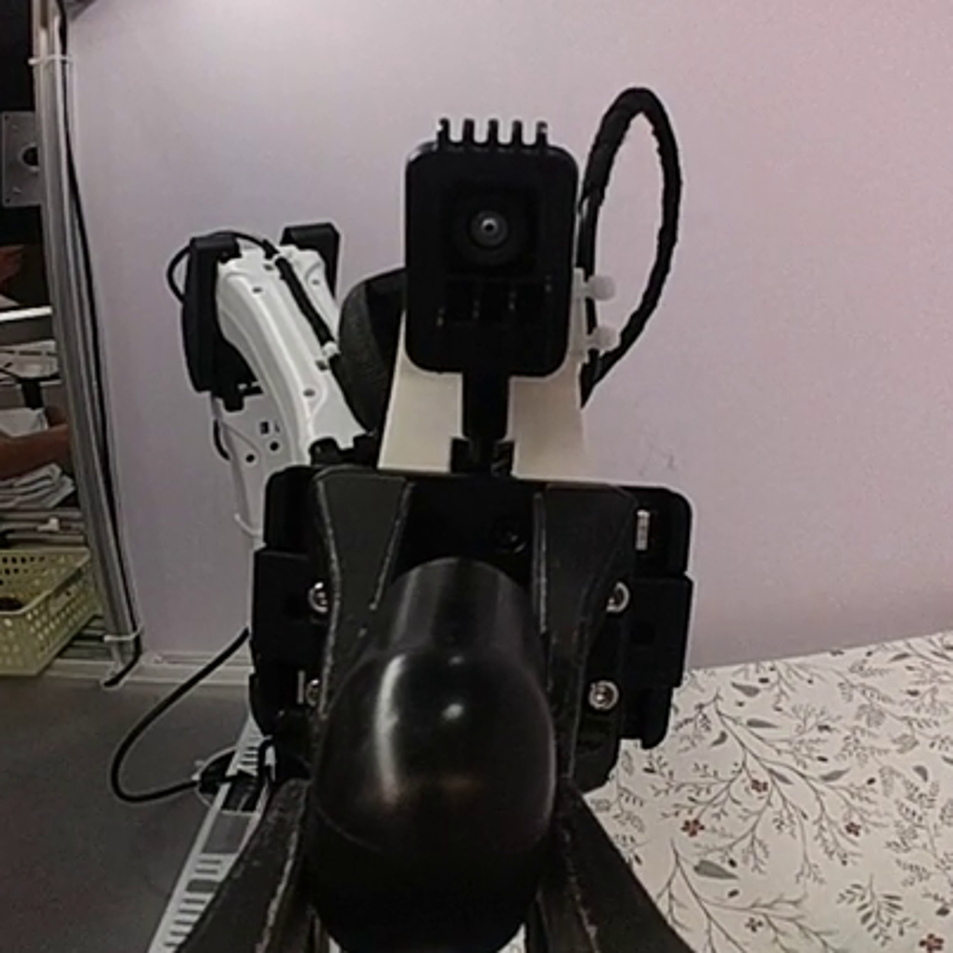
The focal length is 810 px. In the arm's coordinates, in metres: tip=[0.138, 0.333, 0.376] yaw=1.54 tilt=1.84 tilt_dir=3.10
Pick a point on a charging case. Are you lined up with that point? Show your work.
Charging case: pixel (435, 781)
Where the gripper would land if lowered straight down: (423, 807)
Offset right in the image ≈ 0.003 m
Offset up in the image ≈ -0.024 m (as if seen from straight overhead; perspective puts the point's pixel above the landing spot)
Image right, in the arm's axes = (cos(yaw), sin(yaw)) = (cos(1.54), sin(1.54)) = (0.031, 1.000)
Image up, in the arm's axes = (-sin(yaw), cos(yaw)) = (-1.000, 0.031)
Move = offset right × image right + offset up × image up = 0.003 × (0.031, 1.000) + (-0.024) × (-1.000, 0.031) = (0.024, 0.002) m
Target = tip + move = (0.138, 0.333) + (0.024, 0.002) = (0.162, 0.335) m
Length of the move = √(0.024² + 0.002²) = 0.024 m
Lined up (within 0.02 m)? 0.024 ≥ 0.02, so no
